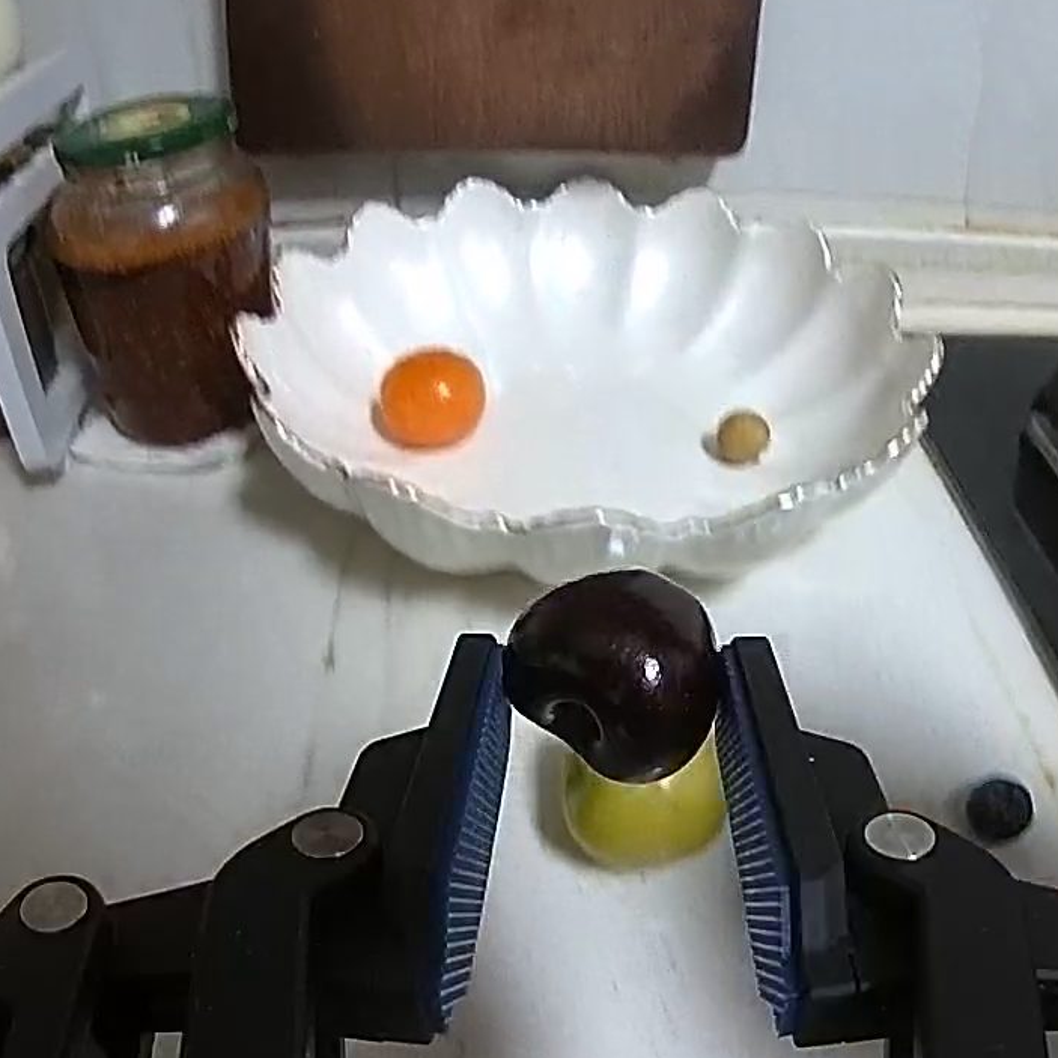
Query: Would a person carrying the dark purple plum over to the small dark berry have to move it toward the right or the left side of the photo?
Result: Right.
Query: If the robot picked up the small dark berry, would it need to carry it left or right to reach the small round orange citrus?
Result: Left.
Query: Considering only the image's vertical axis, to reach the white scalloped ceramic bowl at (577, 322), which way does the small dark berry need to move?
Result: Up.
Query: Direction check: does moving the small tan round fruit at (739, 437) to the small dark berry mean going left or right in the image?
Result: Right.
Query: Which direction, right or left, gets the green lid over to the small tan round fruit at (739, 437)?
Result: Right.
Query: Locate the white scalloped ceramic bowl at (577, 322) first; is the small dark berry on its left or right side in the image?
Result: Right.
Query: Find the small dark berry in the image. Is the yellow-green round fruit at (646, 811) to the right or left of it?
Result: Left.
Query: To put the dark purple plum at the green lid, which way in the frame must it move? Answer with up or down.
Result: Up.
